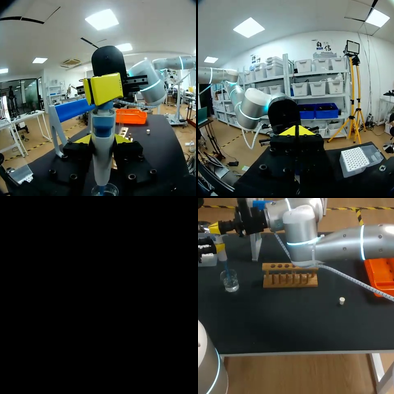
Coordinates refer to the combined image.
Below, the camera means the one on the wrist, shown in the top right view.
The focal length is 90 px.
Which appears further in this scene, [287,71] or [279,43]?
[279,43]

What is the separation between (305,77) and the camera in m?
1.925

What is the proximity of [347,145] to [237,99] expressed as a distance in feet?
5.848

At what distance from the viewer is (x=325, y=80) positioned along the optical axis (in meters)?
1.402

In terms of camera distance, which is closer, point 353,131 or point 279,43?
point 353,131

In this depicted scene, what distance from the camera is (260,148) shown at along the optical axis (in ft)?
4.696

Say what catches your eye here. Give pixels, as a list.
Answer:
- tip box (357, 160)

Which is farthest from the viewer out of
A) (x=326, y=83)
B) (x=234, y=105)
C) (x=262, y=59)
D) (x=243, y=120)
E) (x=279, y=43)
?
(x=262, y=59)

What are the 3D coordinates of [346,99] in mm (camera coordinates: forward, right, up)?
(1722, 1157, -50)

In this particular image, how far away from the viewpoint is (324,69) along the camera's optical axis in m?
1.418

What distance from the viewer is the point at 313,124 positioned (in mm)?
1796

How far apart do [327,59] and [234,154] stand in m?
2.539

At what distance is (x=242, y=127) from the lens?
0.282 metres

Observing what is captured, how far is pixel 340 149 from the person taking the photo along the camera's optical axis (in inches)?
14.84

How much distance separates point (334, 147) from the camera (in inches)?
51.02

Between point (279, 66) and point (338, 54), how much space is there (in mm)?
1444

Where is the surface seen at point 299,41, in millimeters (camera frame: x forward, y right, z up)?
(1912, 95, 1468)

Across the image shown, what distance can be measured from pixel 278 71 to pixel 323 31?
63.74 inches
